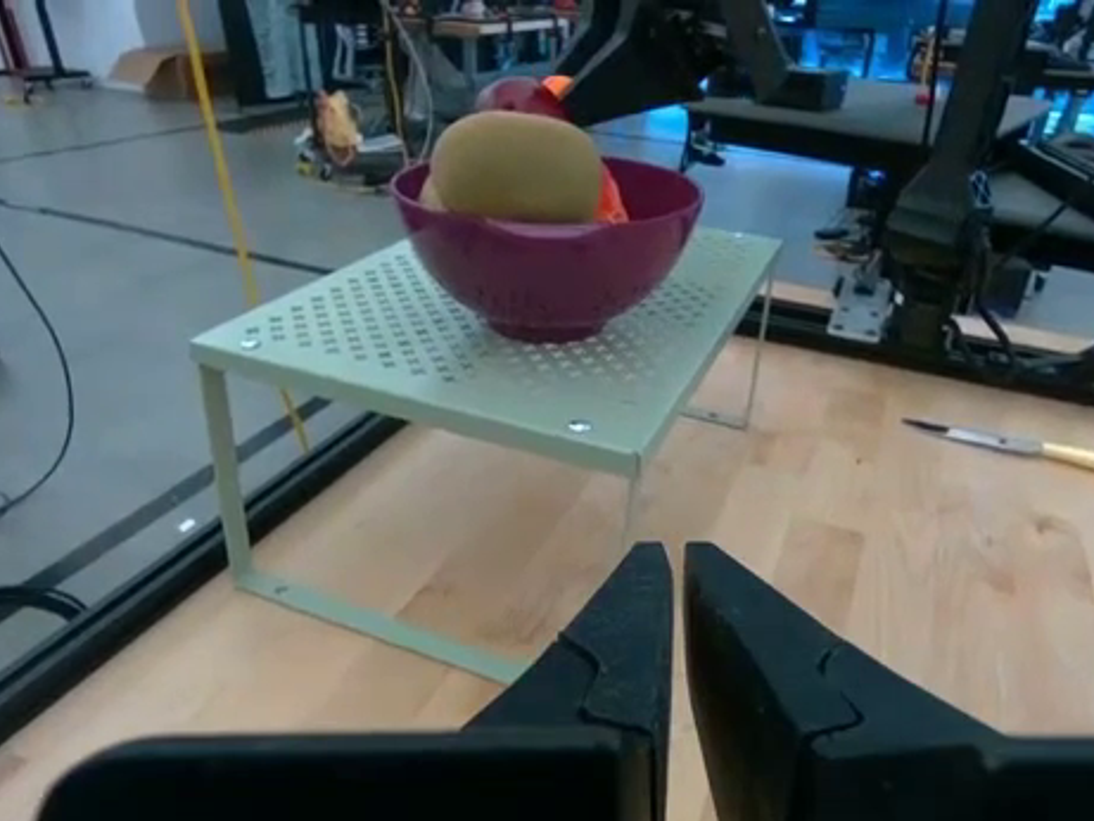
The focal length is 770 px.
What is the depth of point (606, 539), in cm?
49.4
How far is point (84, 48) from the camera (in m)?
5.315
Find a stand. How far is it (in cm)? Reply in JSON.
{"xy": [53, 72], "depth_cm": 530.8}
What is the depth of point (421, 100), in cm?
419.0
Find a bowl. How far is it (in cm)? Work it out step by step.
Position in the image: (549, 281)
Endpoints: (418, 256), (684, 246)
Size in pixels = √((684 − 418)² + (256 − 246)²) = 266 px
Real size ≈ 12.1 cm
Depth = focal length × real size ÷ size in pixels = 770 × 12.1 ÷ 266 = 35.0 cm
